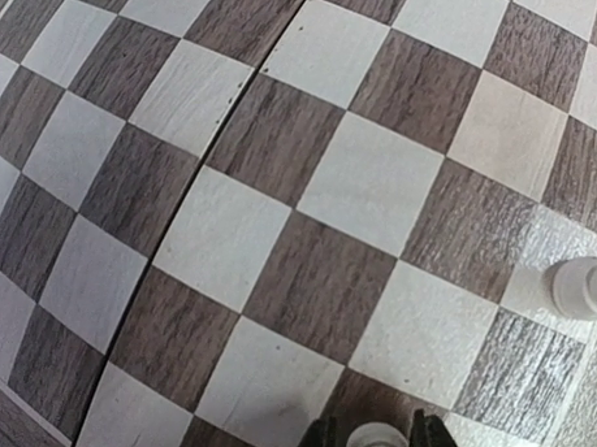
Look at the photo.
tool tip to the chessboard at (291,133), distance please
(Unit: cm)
Approximately 8.0 cm

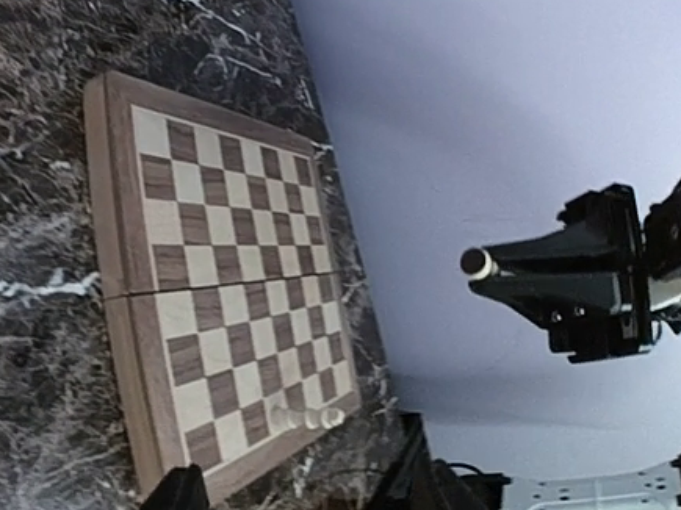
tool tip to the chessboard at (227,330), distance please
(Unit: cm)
Approximately 28.3 cm

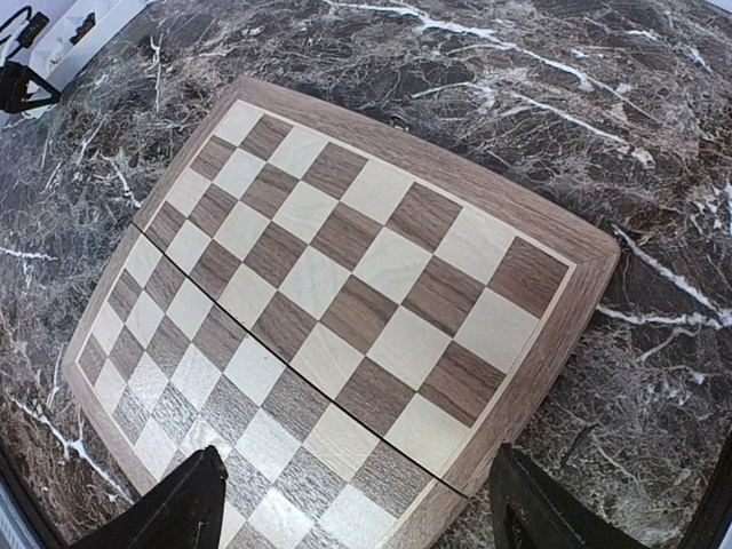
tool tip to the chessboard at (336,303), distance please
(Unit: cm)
Approximately 11.3 cm

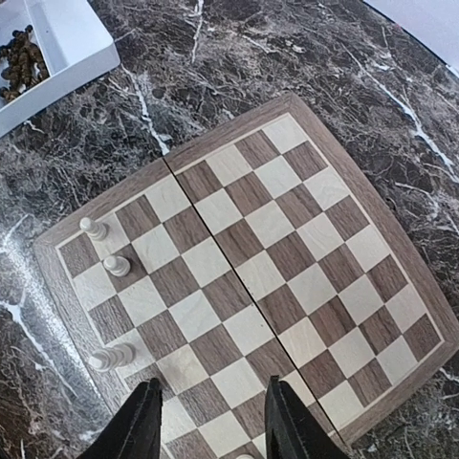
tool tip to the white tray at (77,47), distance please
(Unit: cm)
Approximately 43.0 cm

